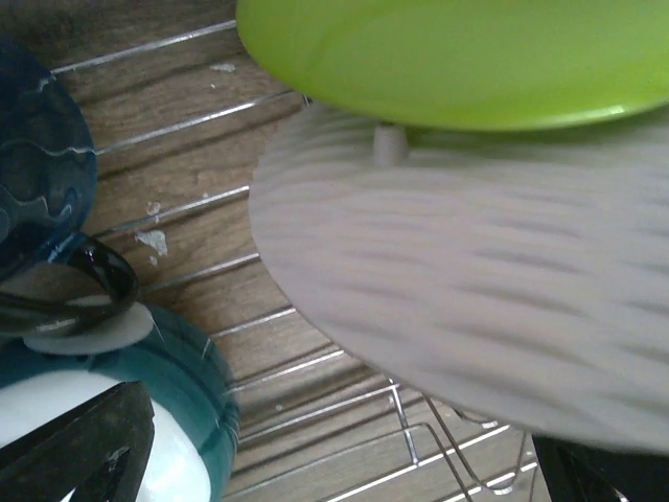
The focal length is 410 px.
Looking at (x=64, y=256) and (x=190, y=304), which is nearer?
(x=64, y=256)

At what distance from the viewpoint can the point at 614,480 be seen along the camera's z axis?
2.63 inches

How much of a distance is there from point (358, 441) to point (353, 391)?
37mm

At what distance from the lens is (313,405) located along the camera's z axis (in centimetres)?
24.0

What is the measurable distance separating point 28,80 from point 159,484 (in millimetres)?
149

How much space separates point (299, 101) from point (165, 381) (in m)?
0.135

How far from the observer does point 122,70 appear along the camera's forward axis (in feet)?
0.576

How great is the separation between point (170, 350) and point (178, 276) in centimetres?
5.3

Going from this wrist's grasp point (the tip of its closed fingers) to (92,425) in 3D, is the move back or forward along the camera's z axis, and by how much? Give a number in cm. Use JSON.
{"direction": "back", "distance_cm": 2.2}

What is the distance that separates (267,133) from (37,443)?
0.159 metres

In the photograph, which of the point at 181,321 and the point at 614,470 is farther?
the point at 181,321

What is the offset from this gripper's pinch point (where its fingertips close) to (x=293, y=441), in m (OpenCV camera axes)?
(-0.028, 0.077, 0.149)

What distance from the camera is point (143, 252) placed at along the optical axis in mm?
197

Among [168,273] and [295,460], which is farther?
[295,460]

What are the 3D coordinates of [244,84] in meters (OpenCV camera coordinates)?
(-0.043, -0.078, 0.187)

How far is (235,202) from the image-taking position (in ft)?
0.657

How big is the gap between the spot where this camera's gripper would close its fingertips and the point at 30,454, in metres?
0.058

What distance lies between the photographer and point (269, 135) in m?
0.196

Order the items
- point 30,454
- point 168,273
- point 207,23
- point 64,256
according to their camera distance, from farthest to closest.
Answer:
point 168,273 → point 207,23 → point 64,256 → point 30,454

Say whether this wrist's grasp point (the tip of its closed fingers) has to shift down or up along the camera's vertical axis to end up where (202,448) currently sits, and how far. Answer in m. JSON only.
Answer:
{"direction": "down", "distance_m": 0.036}

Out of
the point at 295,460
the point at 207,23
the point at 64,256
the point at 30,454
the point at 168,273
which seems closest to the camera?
the point at 30,454

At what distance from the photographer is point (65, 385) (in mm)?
129

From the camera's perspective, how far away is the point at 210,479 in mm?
152

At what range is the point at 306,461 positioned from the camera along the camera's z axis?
250 millimetres

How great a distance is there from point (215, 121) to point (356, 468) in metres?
0.221

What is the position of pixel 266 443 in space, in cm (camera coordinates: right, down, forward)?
(-4.3, 11.2, 24.1)

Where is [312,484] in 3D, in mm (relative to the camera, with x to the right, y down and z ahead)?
(-17, 145, 256)
